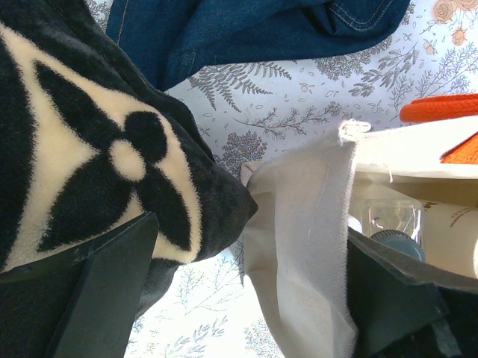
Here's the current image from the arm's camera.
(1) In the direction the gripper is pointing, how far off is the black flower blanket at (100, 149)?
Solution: 1 in ahead.
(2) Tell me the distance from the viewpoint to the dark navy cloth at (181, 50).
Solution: Roughly 10 in.
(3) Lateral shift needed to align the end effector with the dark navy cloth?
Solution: Best guess: 2 in left.
